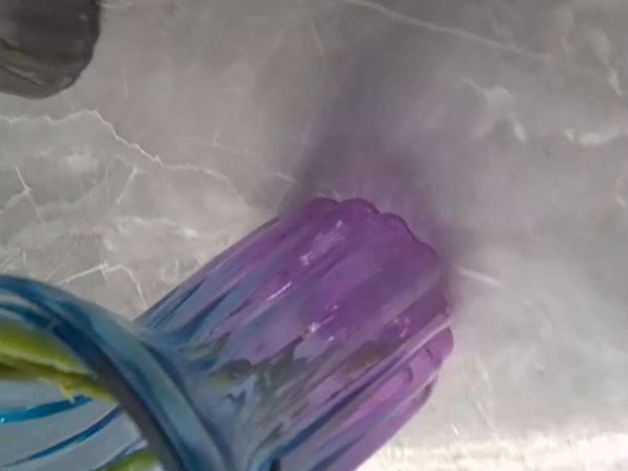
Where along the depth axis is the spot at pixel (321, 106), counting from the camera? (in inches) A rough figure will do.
About 12 in
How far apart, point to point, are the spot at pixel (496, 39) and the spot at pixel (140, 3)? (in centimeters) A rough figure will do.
About 22 cm
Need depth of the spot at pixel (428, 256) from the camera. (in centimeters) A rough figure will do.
About 28 cm
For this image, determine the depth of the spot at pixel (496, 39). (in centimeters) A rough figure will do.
About 26 cm
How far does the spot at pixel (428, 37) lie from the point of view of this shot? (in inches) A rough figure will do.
About 11 in
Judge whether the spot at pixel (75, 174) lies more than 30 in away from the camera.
No
